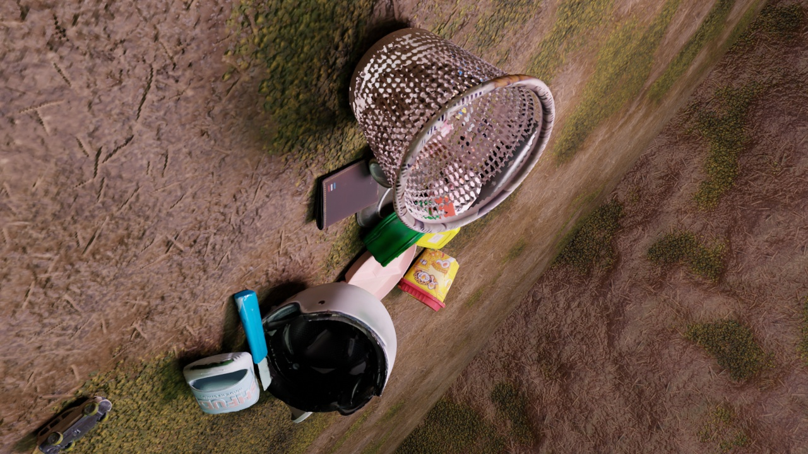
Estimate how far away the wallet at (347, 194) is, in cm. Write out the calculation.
Opposite edges: (316, 217), (379, 186)
True size ≈ 10.7 cm
Size in the image = √((379 - 316)² + (217 - 186)²) = 70 px
Focal length ≈ 580 px
Distance from the camera = focal length · true size / size in the image = 580 · 10.7 / 70 = 88.7 cm
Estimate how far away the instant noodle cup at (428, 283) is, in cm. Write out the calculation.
Opposite edges: (447, 254), (419, 300)
True size ≈ 12.7 cm
Size in the image = √((447 - 419)² + (300 - 254)²) = 54 px
Distance from the camera = focal length · true size / size in the image = 580 · 12.7 / 54 = 136.4 cm
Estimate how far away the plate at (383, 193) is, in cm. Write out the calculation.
Opposite edges: (376, 160), (360, 226)
True size ≈ 12.0 cm
Size in the image = √((376 - 360)² + (226 - 160)²) = 68 px
Distance from the camera = focal length · true size / size in the image = 580 · 12.0 / 68 = 102.4 cm
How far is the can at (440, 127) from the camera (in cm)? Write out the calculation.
Opposite edges: (377, 182), (443, 119)
True size ≈ 14.1 cm
Size in the image = √((443 - 377)² + (182 - 119)²) = 91 px
Distance from the camera = focal length · true size / size in the image = 580 · 14.1 / 91 = 89.9 cm
